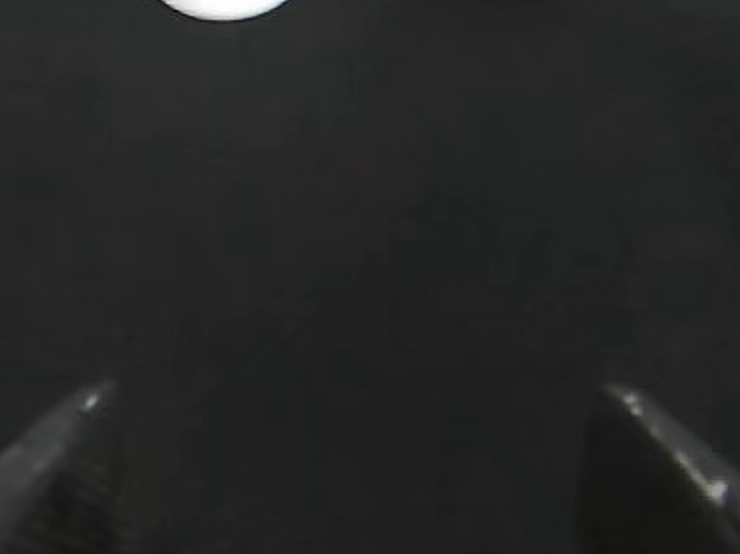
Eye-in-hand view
### What distance separates point (x=371, y=505) from the camera?
From where the picture was taken, point (x=371, y=505) is about 33.7 cm away.

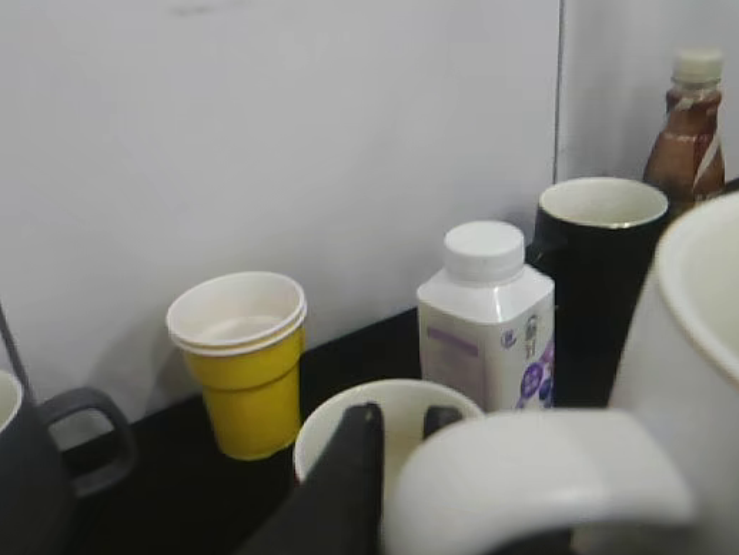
### What distance separates point (x=141, y=542) from the camera?
From where the picture was taken, point (x=141, y=542) is about 32.8 cm away.

